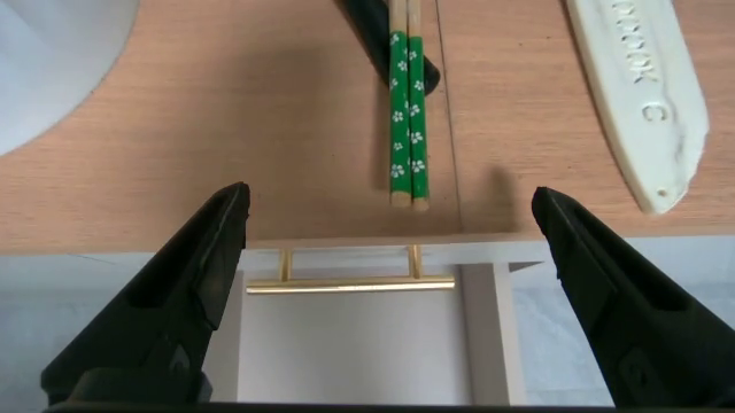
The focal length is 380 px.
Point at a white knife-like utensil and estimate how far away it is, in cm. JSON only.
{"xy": [637, 98], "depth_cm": 17.0}
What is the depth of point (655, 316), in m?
0.073
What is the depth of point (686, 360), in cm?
6.4
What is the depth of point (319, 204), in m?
0.167
